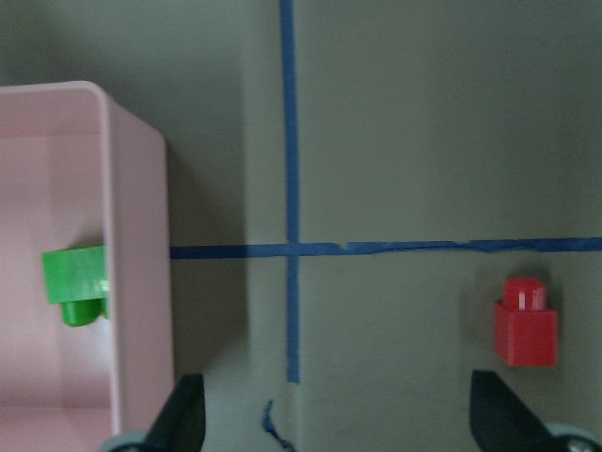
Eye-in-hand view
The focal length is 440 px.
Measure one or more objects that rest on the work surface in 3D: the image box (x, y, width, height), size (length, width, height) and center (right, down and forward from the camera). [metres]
- red toy block: [494, 278, 64, 88]; [0.058, 0.035, 0.031]; [0.157, 0.066, 0.311] m

